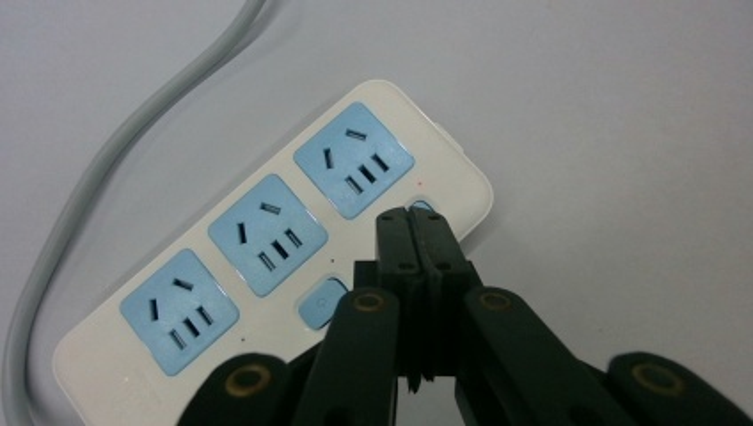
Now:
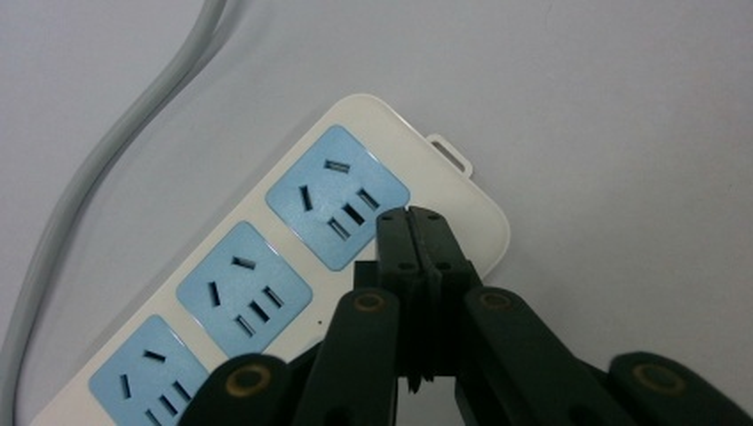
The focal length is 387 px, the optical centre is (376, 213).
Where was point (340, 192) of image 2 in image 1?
[357, 155]
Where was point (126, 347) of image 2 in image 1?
[158, 275]
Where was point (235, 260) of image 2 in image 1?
[262, 205]
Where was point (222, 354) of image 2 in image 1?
[246, 284]
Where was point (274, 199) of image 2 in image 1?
[300, 158]
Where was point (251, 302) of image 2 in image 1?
[273, 241]
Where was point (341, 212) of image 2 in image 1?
[357, 171]
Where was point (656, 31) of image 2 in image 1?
[613, 58]
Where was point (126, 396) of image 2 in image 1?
[154, 318]
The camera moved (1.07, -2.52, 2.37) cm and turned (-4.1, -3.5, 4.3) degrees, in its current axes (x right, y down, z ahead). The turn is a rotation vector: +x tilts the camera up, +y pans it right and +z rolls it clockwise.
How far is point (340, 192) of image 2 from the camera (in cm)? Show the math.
In image 1: (357, 155)
Lens distortion: small
Without the rotation = (357, 155) rotated by (4.1, 3.5, -4.3) degrees = (375, 127)
Disparity in y = 127 − 192 = -65 px
Pixels from centre = 127 − 213 = -86 px
Depth = (focal length × move down − pixels from centre × move ahead) / disparity = (387 × (-2.52) − (-86) × 2.37) / (-65) = (-975.24 − (-203.82)) / (-65) = -771.42 / (-65) = 11.9 cm
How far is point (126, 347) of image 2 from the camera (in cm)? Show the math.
In image 1: (158, 275)
Lens distortion: small
Without the rotation = (158, 275) rotated by (4.1, 3.5, -4.3) degrees = (194, 260)
Disparity in y = 260 − 347 = -87 px
Pixels from centre = 260 − 213 = 47 px
Depth = (focal length × move down − pixels from centre × move ahead) / disparity = (387 × (-2.52) − 47 × 2.37) / (-87) = (-975.24 − 111.39) / (-87) = -1086.63 / (-87) = 12.5 cm
